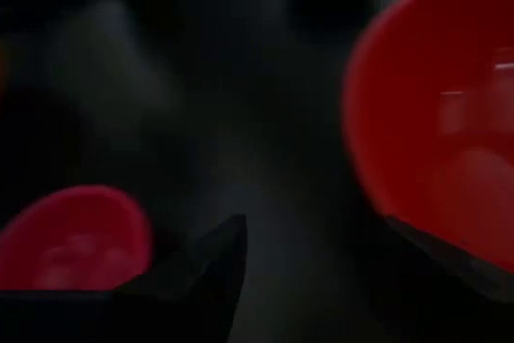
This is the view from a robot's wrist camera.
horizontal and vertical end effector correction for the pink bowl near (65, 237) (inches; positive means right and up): (-7.1, -3.0)
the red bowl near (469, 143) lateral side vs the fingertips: right
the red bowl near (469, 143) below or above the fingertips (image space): above
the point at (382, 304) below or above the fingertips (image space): below
